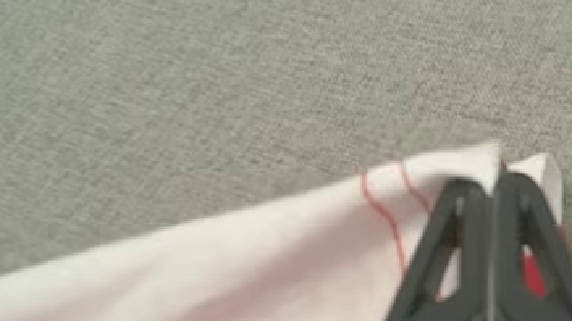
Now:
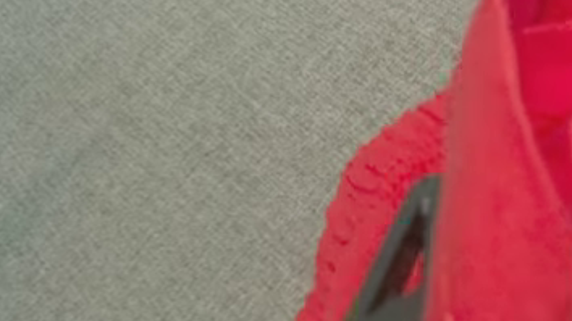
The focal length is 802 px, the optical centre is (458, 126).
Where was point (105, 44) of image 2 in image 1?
out of view
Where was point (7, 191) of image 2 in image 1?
out of view
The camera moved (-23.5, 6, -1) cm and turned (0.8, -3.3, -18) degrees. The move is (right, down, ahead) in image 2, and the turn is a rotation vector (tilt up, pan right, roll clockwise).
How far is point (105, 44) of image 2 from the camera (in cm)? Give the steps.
Same point in image 1: out of view, so can't triangulate
Estimated depth ≈ 23.6 cm
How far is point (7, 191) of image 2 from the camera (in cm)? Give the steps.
Same point in image 1: out of view, so can't triangulate
Estimated depth ≈ 21.7 cm
